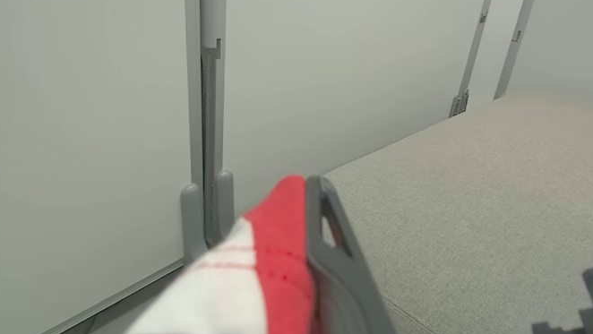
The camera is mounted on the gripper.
Q1. please estimate depth for the spot at 425,98
Give it in cm.
A1. 139.4 cm.

Q2. Identify whichever of the spot at 264,320 and the spot at 51,102 lies farther from the camera.
A2. The spot at 51,102.

Q3. Tell me if the spot at 422,112 is farther away than the spot at 26,118.
A3. Yes.

Q4. Compute the depth of the spot at 441,321 in camera coordinates. Give it in cm.
A4. 43.9 cm.

Q5. Find the depth of the spot at 391,42. Give it in cm.
A5. 110.8 cm.

Q6. how far between the spot at 425,98 and the spot at 26,118
Give it in cm.
A6. 113.9 cm.

